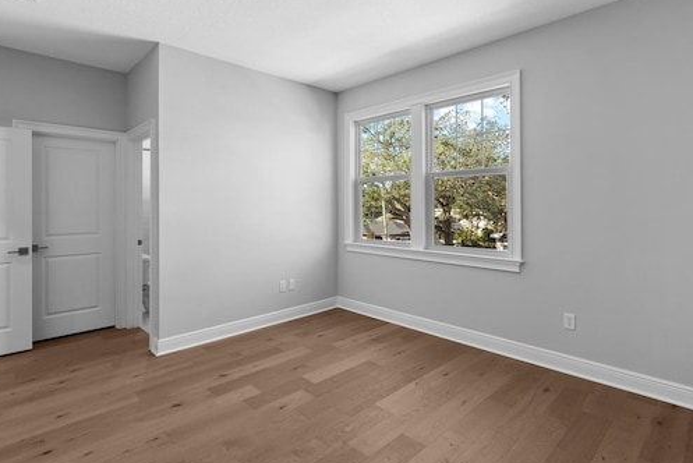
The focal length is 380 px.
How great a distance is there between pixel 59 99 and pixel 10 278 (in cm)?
174

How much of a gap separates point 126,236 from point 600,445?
14.2 ft

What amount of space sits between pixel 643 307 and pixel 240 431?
107 inches

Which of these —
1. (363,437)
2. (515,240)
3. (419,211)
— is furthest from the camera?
(419,211)

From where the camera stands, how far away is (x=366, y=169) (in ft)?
15.2

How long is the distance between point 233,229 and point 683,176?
3.58m

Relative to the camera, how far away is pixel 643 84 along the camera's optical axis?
8.46 feet

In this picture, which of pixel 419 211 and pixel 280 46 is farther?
pixel 419 211

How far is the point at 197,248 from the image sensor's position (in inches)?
141

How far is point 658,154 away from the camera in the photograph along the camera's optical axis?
2.55 metres

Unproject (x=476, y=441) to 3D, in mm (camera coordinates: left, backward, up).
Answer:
(-704, -2173, -1138)

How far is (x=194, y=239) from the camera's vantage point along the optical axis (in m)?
3.55

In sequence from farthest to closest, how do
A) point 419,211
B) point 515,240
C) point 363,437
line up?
point 419,211, point 515,240, point 363,437

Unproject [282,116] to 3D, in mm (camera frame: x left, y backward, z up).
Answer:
(729, -4207, 1305)

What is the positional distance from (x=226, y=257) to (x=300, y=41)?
2151 millimetres

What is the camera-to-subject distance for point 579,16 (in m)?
2.81

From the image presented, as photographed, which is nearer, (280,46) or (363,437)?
(363,437)

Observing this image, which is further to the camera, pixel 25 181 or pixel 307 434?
pixel 25 181

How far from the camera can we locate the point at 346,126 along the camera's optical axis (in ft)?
15.3

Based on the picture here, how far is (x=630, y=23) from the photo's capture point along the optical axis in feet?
8.54

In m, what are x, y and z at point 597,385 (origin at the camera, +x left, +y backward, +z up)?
(-1.76, -2.80, -1.07)

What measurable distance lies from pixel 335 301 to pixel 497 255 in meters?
2.17

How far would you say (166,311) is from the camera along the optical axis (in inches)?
132
